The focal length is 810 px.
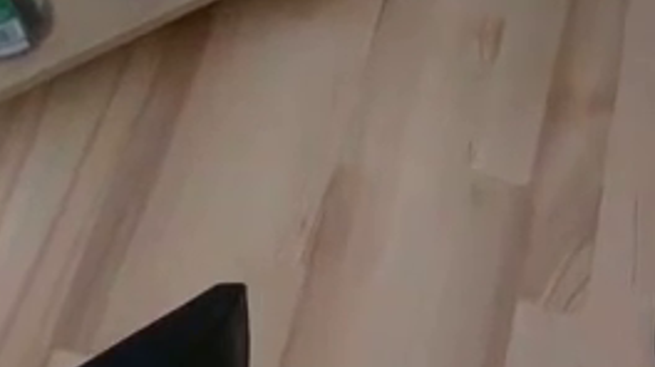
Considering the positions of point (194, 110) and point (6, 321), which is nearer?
point (6, 321)

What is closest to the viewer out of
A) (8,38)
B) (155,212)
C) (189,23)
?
(8,38)

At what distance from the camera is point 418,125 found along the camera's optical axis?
568mm

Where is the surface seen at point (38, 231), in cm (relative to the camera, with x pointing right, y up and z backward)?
(-18.3, -3.1, -52.9)

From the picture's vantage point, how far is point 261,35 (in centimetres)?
58.8

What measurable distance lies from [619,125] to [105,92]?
366mm

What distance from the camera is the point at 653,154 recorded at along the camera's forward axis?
1.862 ft

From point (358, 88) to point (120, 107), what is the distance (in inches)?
6.48

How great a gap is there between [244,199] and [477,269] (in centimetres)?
16.2

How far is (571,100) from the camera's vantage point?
1.904ft

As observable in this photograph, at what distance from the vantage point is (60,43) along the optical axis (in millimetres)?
527

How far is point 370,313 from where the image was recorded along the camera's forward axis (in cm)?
51.8

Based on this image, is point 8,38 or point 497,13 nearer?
point 8,38

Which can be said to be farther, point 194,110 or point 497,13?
point 497,13

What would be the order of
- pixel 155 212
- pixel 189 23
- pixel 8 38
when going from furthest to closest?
1. pixel 189 23
2. pixel 155 212
3. pixel 8 38

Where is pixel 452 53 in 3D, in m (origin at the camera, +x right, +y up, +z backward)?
(0.093, 0.096, -0.590)

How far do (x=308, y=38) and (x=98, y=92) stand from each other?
0.152m

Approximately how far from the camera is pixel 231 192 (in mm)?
544

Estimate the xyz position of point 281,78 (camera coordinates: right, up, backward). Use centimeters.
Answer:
(-3.1, 7.5, -57.6)

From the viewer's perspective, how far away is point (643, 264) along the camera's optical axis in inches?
21.17

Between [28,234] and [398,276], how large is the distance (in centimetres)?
23.8

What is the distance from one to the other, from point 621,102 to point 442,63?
5.37 inches

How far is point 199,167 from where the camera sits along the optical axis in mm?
549
